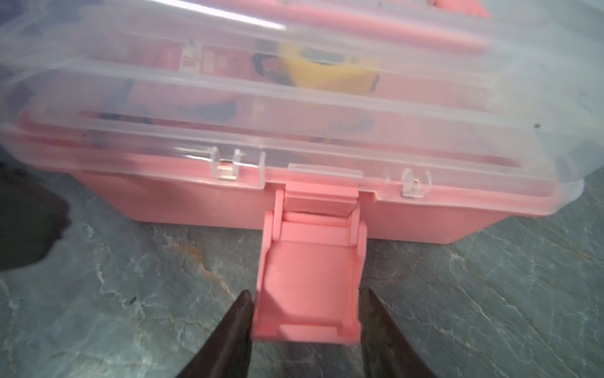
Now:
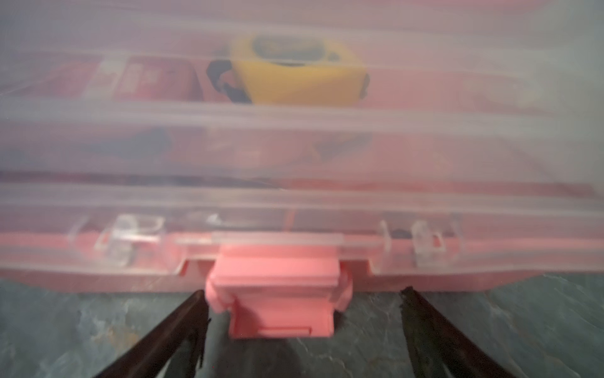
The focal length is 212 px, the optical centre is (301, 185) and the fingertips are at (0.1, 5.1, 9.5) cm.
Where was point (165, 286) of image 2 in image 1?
[224, 215]
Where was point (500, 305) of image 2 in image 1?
[458, 253]
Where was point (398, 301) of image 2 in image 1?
[385, 244]
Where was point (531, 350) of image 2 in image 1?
[475, 282]
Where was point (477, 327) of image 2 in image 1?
[439, 265]
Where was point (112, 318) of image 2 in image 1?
[177, 235]
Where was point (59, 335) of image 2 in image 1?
[140, 242]
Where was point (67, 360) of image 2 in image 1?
[149, 258]
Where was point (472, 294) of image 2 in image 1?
[440, 245]
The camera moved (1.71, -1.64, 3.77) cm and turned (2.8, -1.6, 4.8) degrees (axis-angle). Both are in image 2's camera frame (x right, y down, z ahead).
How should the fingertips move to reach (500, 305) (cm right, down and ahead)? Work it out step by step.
In image 1: (458, 253)
Lens distortion: small
Without the rotation = (458, 253) rotated by (-2.8, 1.6, -4.8) degrees = (476, 252)
Disparity in y = 252 - 305 = -53 px
Pixels from centre = 252 - 185 = 67 px
Depth = (focal length × move down - pixels from centre × move ahead) / disparity = (212 × (-1.64) - 67 × 3.77) / (-53) = (-347.68 - 252.59) / (-53) = -600.27 / (-53) = 11.3 cm
Right of the camera ≈ 10.6 cm
Down from the camera ≈ 6.0 cm
Offset = (right, down, depth) - fingertips = (10.6, 6.0, 11.3) - (0.1, 5.1, 9.5) = (10.5, 0.9, 1.8) cm
Between the fingers? no
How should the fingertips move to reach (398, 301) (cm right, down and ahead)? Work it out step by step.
In image 1: (385, 244)
Lens distortion: small
Without the rotation = (385, 244) rotated by (-2.8, 1.6, -4.8) degrees = (398, 248)
Disparity in y = 248 - 301 = -53 px
Pixels from centre = 248 - 185 = 63 px
Depth = (focal length × move down - pixels from centre × move ahead) / disparity = (212 × (-1.64) - 63 × 3.77) / (-53) = (-347.68 - 237.51) / (-53) = -585.19 / (-53) = 11.0 cm
Right of the camera ≈ 5.1 cm
Down from the camera ≈ 5.6 cm
Offset = (right, down, depth) - fingertips = (5.1, 5.6, 11.0) - (0.1, 5.1, 9.5) = (5.0, 0.5, 1.5) cm
Between the fingers? maybe
